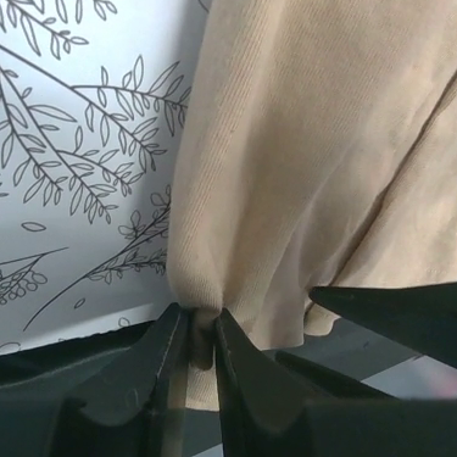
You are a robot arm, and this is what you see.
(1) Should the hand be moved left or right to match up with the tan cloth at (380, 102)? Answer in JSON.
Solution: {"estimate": "right"}
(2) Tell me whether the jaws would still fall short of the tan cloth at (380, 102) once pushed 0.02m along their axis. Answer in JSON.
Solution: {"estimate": true}
